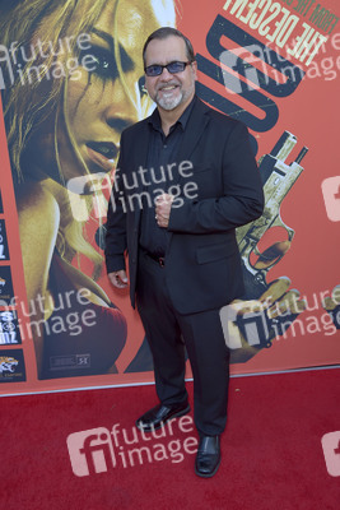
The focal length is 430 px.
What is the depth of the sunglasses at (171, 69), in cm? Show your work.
Edge pixels: (144, 71), (191, 64)
True size ≈ 16.2 cm
Apparent size = √((191 − 144)² + (71 − 64)²) = 48 px
Depth = focal length × true size ÷ apparent size = 430 × 16.2 ÷ 48 = 145.1 cm
